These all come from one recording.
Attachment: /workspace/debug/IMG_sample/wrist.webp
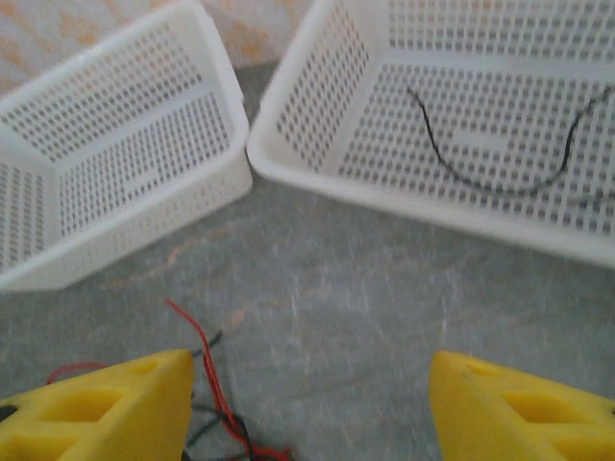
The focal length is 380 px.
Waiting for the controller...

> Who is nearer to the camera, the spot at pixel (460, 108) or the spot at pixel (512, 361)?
the spot at pixel (512, 361)
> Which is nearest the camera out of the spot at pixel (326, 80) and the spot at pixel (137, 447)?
the spot at pixel (137, 447)
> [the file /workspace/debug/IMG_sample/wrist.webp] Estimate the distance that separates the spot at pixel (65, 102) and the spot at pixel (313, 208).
approximately 35.7 cm
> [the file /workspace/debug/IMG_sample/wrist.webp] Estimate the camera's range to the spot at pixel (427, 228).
approximately 35.3 cm
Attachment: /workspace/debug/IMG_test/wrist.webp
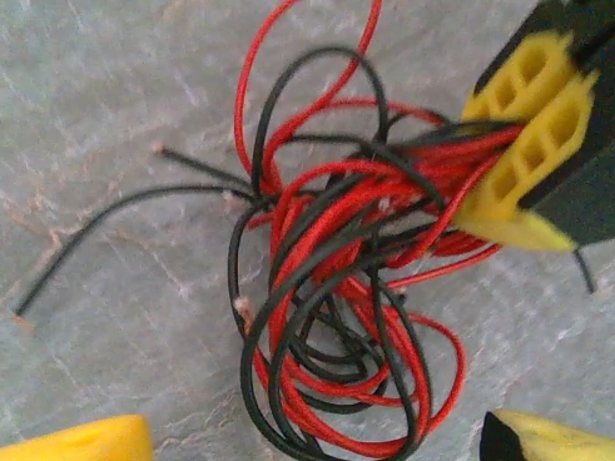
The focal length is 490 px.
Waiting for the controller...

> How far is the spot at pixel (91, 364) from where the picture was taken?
approximately 17.4 cm
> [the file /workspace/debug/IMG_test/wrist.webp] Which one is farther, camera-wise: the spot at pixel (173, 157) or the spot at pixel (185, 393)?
the spot at pixel (173, 157)
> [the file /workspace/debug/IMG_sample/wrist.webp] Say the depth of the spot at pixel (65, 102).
approximately 47.8 cm
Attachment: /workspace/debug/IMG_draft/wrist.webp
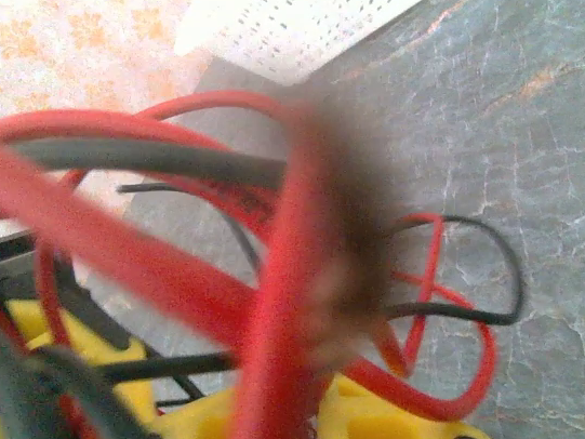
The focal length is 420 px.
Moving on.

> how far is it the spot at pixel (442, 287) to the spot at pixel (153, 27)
approximately 67.1 cm
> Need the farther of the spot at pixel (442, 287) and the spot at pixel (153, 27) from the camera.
the spot at pixel (153, 27)
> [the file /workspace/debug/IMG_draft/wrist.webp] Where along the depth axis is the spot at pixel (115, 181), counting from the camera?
approximately 68.7 cm
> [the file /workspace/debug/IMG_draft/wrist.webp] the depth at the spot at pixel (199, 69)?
approximately 74.4 cm
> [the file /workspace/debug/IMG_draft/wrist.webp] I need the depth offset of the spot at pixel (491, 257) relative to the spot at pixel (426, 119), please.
approximately -7.4 cm
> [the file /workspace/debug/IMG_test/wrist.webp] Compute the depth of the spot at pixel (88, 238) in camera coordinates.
approximately 19.3 cm
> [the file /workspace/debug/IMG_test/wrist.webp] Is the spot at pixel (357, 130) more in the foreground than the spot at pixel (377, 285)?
no
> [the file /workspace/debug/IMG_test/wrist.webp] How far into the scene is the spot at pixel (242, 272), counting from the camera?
approximately 20.3 cm
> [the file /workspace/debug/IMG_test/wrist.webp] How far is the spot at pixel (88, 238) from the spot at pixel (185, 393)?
approximately 7.1 cm
